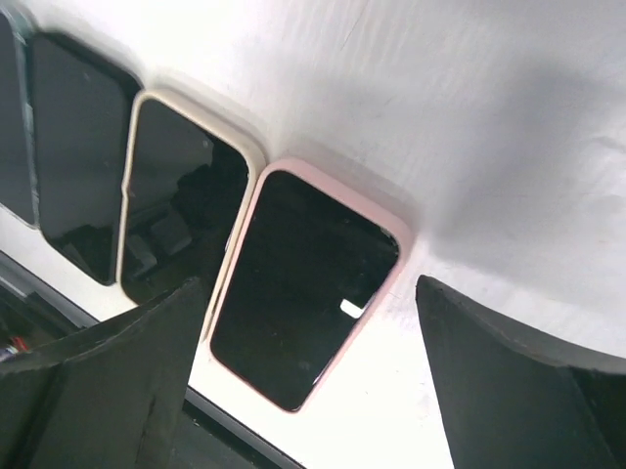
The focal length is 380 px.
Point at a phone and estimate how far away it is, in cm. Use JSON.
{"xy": [320, 251], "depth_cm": 17.6}
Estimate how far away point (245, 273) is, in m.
0.202
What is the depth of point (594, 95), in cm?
11.8
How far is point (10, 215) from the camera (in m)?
0.303
